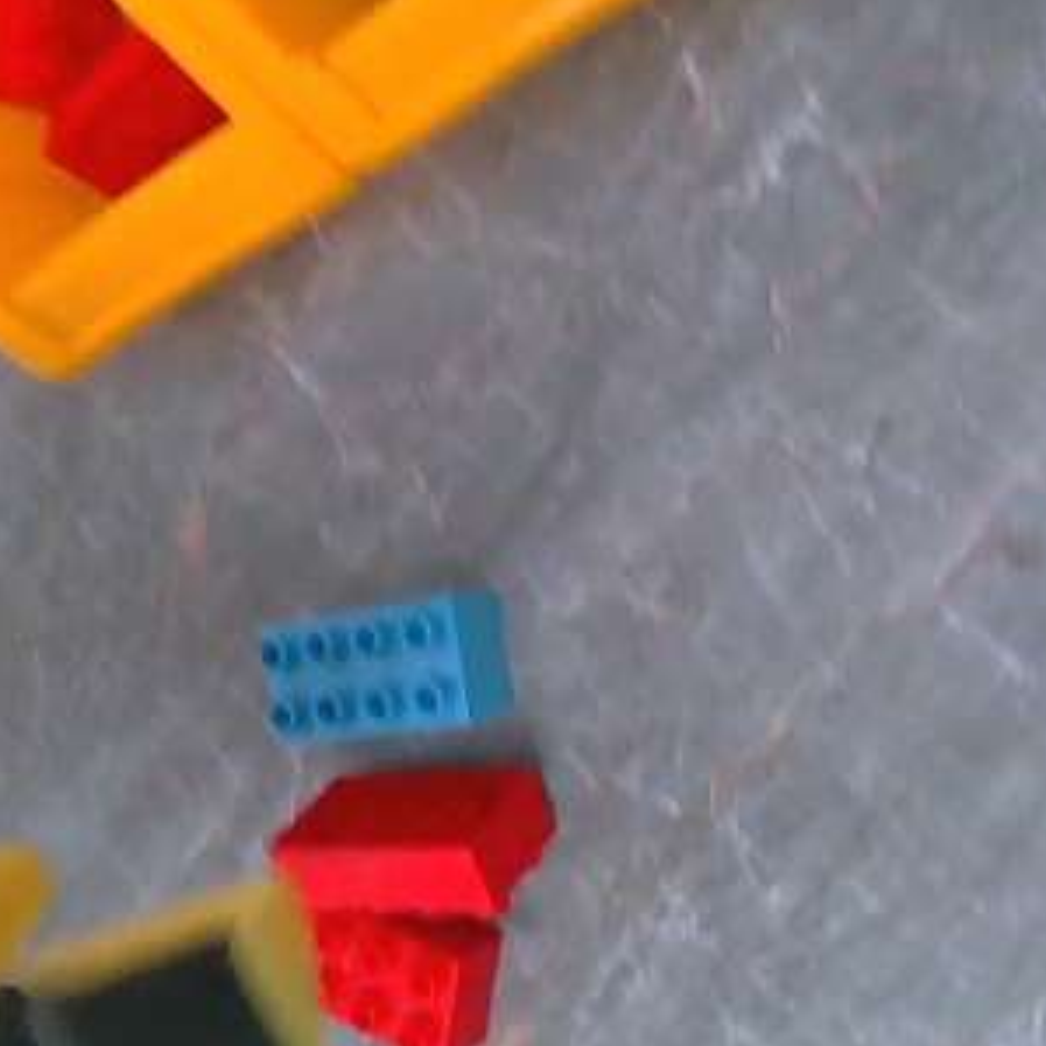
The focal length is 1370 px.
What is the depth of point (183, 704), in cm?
40.2
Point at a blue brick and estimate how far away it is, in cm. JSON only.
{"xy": [400, 669], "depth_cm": 33.8}
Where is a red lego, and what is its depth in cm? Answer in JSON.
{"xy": [418, 844], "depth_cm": 32.1}
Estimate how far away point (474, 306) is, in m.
0.34
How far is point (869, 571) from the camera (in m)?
0.30
